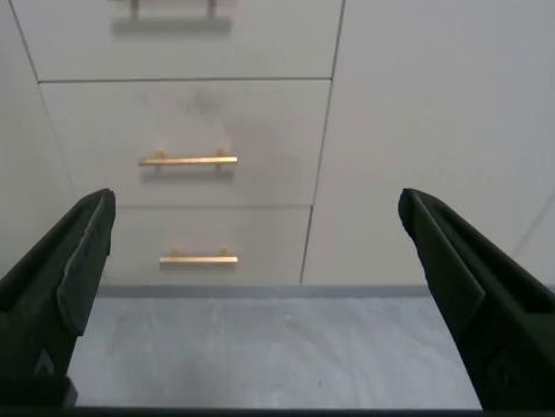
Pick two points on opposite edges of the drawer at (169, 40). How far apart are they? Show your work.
Real size ≈ 40.0 cm
Endpoints: (26, 40), (334, 40)
Size in the image = 334 − 26 = 308 px
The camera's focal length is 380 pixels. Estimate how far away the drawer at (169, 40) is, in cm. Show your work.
Distance = focal length × real size / size in the image = 380 × 40.0 / 308 = 49.4 cm
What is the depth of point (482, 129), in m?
0.57
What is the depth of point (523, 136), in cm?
57.8
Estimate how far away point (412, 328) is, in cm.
80.8
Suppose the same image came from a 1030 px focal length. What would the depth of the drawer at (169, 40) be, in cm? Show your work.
Distance = focal length × real size / size in the image = 1030 × 40.0 / 308 = 133.8 cm
